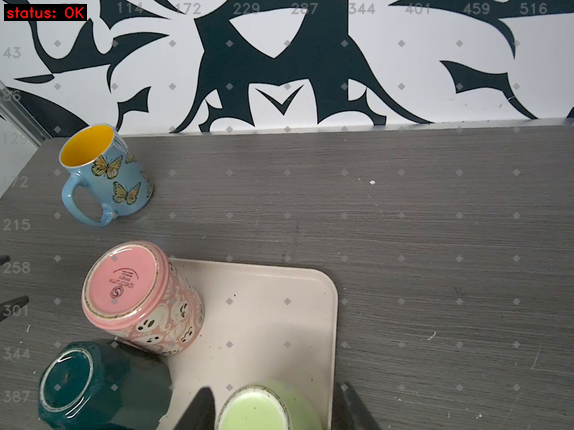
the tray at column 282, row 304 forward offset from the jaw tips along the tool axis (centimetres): 22.8
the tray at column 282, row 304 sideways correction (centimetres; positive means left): -1.3
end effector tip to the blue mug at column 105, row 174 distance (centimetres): 43.2
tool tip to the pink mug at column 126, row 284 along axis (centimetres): 17.9
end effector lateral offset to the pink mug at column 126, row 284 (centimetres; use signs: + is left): 14.1
